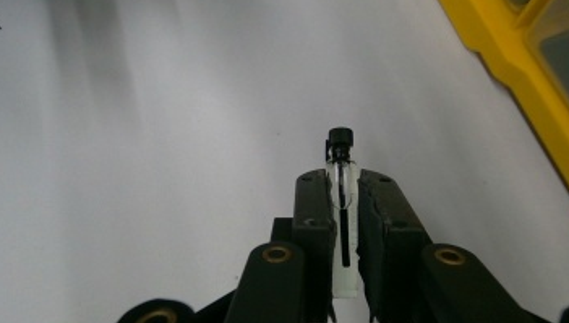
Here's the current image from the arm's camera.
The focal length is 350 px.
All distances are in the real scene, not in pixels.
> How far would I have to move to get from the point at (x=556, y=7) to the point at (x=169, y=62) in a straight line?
roughly 19.0 centimeters
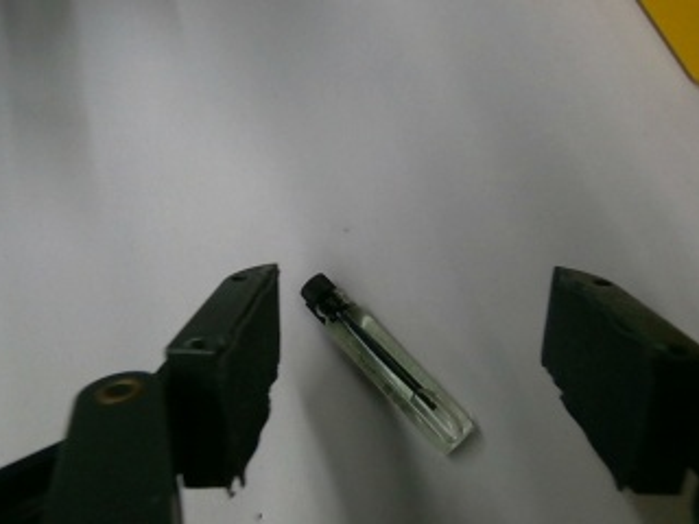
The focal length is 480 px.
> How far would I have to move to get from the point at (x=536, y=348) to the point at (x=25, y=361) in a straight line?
roughly 13.4 centimeters
